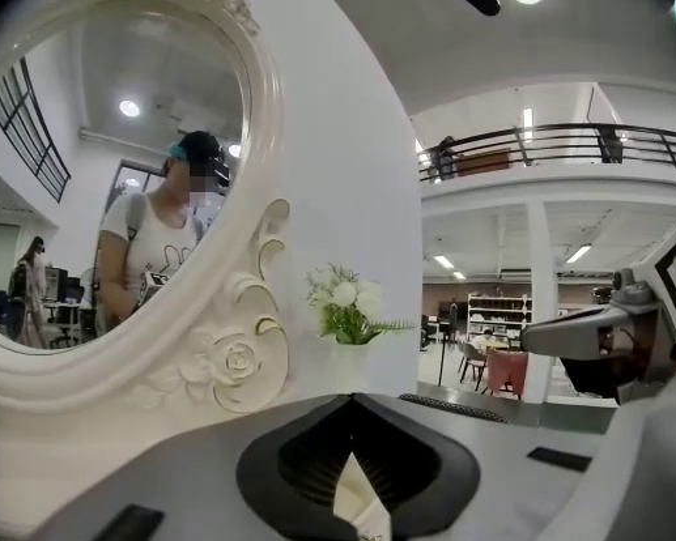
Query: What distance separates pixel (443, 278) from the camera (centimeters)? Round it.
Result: around 493 cm
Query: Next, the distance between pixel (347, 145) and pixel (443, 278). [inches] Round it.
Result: around 209 in
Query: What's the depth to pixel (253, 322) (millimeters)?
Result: around 254 mm
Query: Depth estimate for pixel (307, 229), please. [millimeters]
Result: around 369 mm
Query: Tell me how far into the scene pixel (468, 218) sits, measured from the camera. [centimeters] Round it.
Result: around 248 cm
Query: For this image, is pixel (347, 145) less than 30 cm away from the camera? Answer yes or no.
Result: no
